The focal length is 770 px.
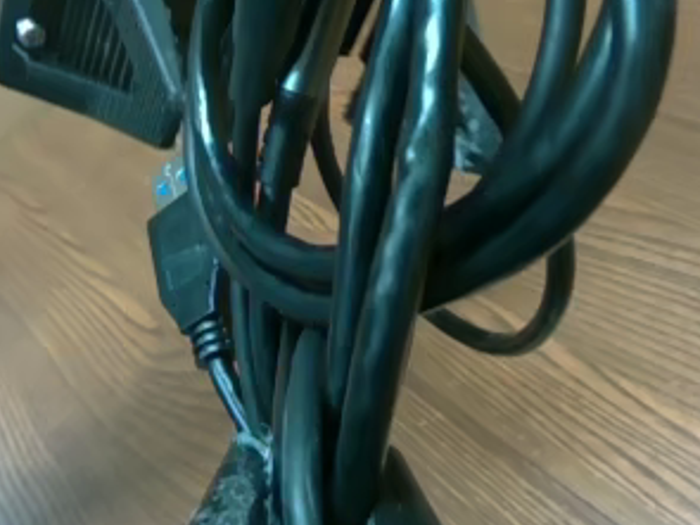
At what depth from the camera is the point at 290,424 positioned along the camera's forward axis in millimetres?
86

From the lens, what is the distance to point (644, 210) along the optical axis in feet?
1.759

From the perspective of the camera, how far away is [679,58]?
621mm

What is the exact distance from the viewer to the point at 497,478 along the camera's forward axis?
1.477 feet

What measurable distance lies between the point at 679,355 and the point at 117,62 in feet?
1.270

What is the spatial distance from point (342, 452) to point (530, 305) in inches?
17.75

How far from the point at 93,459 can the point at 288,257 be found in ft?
1.694

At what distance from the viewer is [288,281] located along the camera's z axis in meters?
0.098

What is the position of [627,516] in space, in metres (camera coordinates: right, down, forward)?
(0.145, 0.132, 0.413)

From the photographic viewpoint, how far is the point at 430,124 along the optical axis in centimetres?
8.3

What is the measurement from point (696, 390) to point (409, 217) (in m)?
0.414

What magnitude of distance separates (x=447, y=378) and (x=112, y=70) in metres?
0.363

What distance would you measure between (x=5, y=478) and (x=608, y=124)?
0.600 m

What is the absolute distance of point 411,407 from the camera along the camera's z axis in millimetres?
501

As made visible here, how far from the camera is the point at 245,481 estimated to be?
0.269 feet

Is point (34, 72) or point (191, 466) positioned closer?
point (34, 72)

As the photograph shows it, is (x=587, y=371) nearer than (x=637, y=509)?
No

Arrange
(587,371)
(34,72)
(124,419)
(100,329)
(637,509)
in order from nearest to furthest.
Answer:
(34,72) → (637,509) → (587,371) → (124,419) → (100,329)

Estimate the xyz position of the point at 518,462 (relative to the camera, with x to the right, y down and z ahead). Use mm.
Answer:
(97, 113, 452)

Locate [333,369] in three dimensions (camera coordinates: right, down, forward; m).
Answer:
(-0.002, 0.012, 0.088)

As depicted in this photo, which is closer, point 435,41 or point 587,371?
point 435,41

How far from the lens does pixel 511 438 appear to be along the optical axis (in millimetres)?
463

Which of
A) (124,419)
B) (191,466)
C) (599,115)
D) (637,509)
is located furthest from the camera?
(124,419)
